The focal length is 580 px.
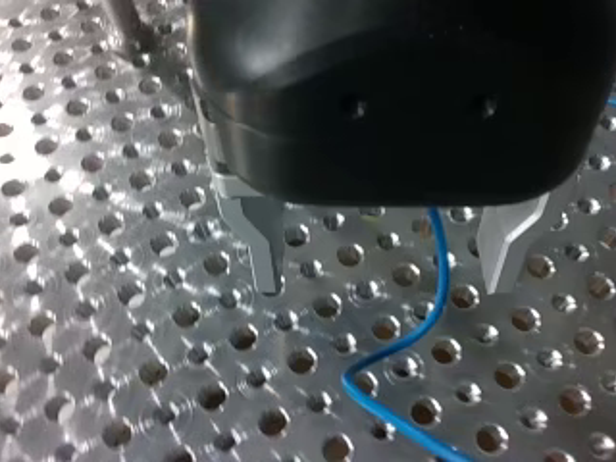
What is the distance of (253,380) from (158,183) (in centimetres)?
8.1

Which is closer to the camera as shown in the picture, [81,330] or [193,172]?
[81,330]

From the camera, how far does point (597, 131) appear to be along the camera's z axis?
21.8 cm

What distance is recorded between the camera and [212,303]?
191mm

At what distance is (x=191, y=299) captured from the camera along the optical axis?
7.58 inches

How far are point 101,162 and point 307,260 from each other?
8.6 centimetres

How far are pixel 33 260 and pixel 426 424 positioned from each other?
13.9cm

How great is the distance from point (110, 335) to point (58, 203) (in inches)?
2.20

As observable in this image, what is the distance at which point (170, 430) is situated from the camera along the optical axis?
172mm

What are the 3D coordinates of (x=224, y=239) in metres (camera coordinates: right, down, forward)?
(-0.029, 0.003, 0.202)

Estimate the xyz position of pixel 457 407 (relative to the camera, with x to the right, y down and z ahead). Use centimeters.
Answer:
(4.5, 5.3, 17.2)

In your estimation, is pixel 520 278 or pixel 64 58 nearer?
pixel 520 278

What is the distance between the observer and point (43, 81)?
24.1 cm

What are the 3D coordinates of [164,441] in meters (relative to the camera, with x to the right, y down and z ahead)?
(-0.041, 0.061, 0.171)

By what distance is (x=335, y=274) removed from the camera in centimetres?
19.5

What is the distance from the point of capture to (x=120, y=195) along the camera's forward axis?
21.3cm

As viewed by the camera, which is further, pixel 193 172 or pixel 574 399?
pixel 193 172

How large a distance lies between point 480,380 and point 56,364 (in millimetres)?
130

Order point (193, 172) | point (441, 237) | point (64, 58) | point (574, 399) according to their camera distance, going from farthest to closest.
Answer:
point (64, 58)
point (193, 172)
point (441, 237)
point (574, 399)

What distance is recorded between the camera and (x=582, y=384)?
0.568ft

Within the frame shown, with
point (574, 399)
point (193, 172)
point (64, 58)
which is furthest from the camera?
point (64, 58)

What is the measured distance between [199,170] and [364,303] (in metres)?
0.08

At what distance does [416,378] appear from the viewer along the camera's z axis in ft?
0.58
